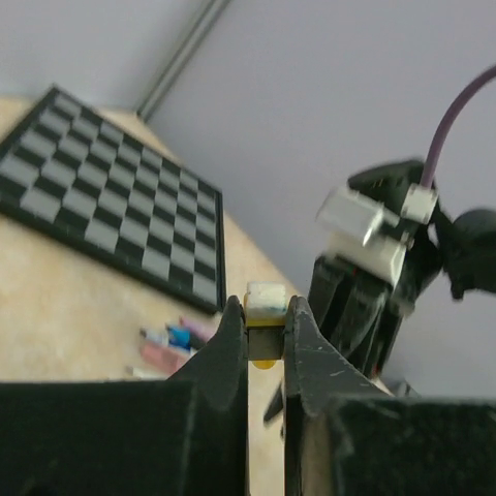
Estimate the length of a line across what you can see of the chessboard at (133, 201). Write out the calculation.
Actual span ≈ 31.3 cm
Edges: (5, 139), (223, 244)
Span in the image = √((223 - 5)² + (244 - 139)²) = 242 px
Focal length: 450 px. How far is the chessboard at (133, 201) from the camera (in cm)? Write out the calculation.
Depth = focal length × actual span / span in the image = 450 × 31.3 / 242 = 58.2 cm
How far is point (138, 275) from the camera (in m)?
0.52
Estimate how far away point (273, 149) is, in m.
0.82
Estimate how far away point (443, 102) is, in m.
0.70
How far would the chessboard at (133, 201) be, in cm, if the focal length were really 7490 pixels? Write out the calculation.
Depth = focal length × actual span / span in the image = 7490 × 31.3 / 242 = 968.7 cm
